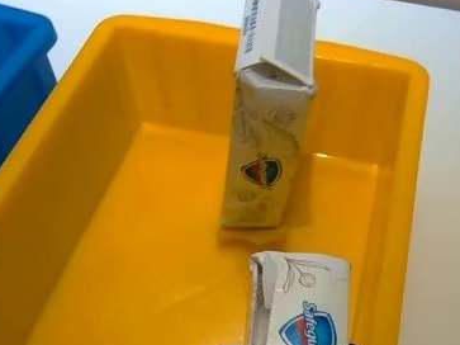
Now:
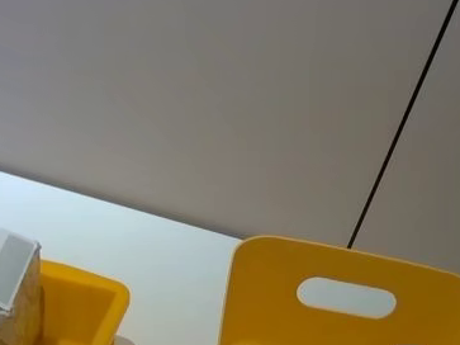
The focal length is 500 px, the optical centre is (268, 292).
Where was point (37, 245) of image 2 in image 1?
[316, 2]
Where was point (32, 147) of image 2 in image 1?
out of view
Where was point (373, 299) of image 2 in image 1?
out of view
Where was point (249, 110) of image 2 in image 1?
out of view
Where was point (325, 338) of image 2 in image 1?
out of view
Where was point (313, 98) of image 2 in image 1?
out of view
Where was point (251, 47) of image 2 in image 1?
out of view
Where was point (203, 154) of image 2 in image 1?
out of view
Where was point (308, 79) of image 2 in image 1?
out of view
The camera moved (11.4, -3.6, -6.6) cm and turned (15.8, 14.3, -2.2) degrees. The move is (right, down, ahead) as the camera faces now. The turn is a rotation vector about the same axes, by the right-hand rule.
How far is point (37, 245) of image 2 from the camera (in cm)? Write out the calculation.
In image 1: (316, 2)
Lens distortion: small
Without the rotation = (316, 2) rotated by (-15.8, -14.3, 2.2) degrees = (199, 163)
Disparity in x = 199 - 37 = 162 px
Pixels from centre = 199 - 268 = -69 px
Depth = (focal length · move right - pixels from centre · move ahead) / disparity = (500 · 11.4 - (-69) · (-6.6)) / 162 = (5700 - 455.4) / 162 = 5244.6 / 162 = 32.4 cm
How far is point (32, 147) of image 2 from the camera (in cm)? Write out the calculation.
In image 1: out of view, so can't triangulate
Estimated depth ≈ 50.9 cm
